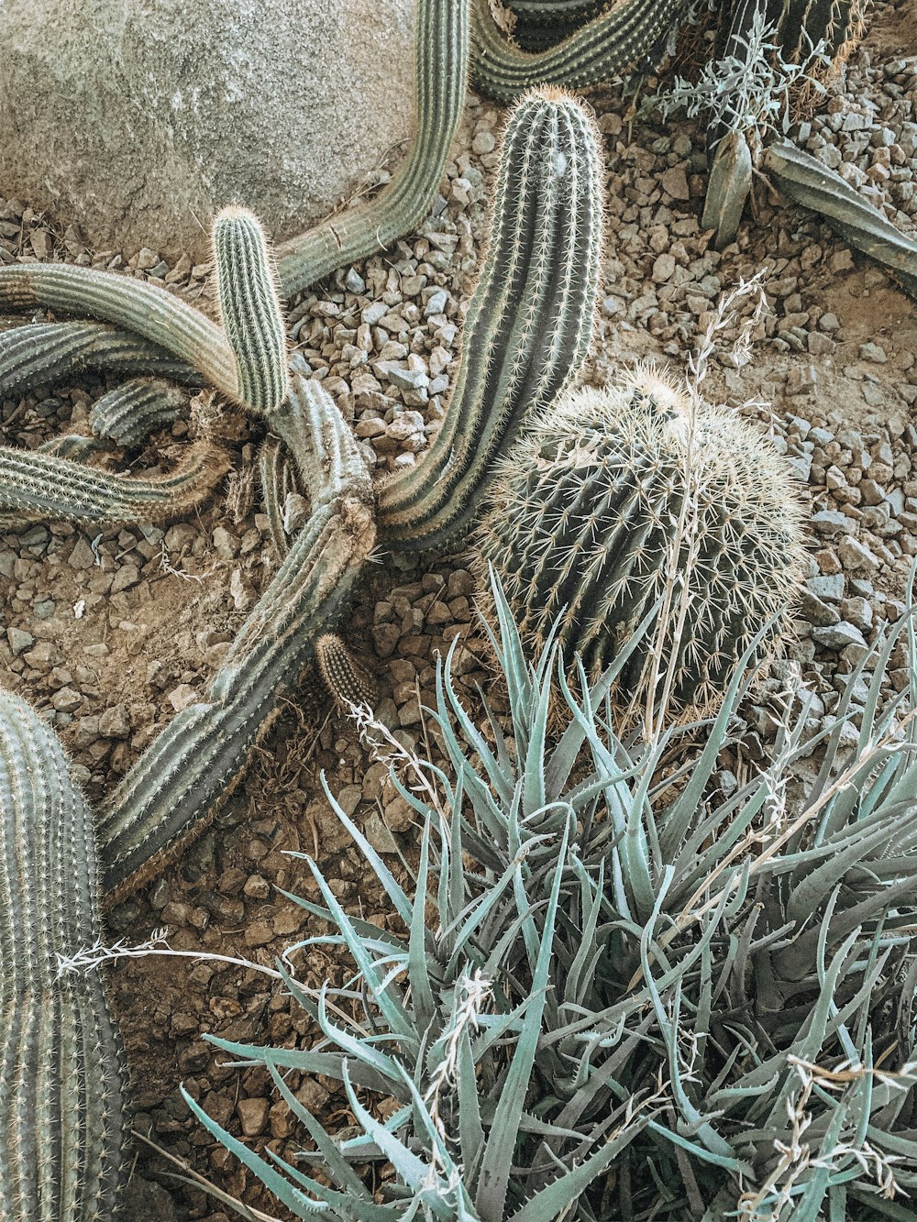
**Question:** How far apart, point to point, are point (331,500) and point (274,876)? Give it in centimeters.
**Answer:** They're about 37.6 cm apart.

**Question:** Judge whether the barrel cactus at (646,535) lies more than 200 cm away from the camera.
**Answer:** No

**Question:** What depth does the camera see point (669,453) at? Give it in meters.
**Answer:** About 1.072 m.

